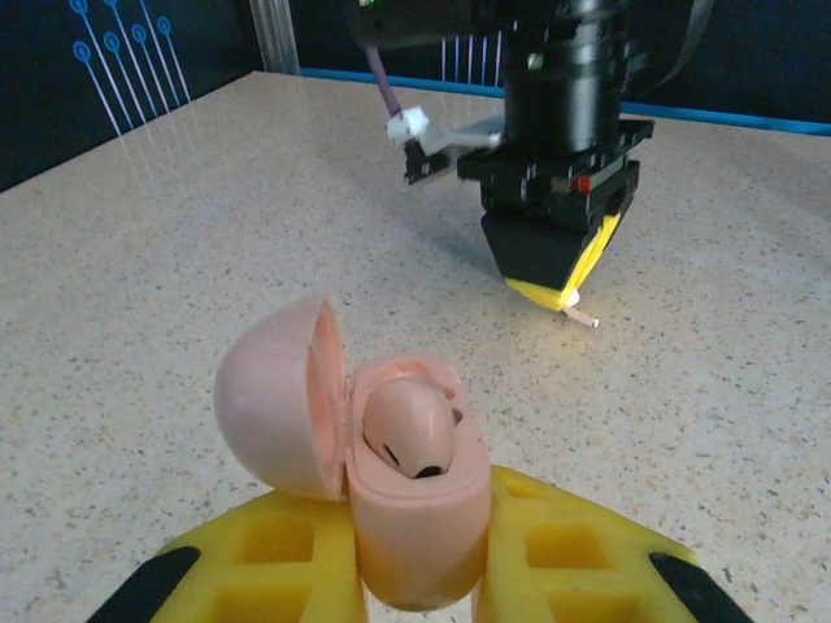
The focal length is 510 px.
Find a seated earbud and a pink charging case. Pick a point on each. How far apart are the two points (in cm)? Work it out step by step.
Seated earbud: pixel (408, 412), depth ~ 6.8 cm
Pink charging case: pixel (290, 409), depth ~ 6.1 cm
Offset in the image plane ~ 1.4 cm
Depth offset = 6.8 - 6.1 = 0.7 cm
Total distance = sqrt(offset in the image plane**2 + depth offset**2) = sqrt(1.4**2 + 0.7**2) = 1.6 cm
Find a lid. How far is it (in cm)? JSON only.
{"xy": [281, 379], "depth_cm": 6.3}
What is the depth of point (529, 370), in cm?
28.0
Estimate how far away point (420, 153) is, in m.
0.298
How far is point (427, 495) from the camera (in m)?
0.063
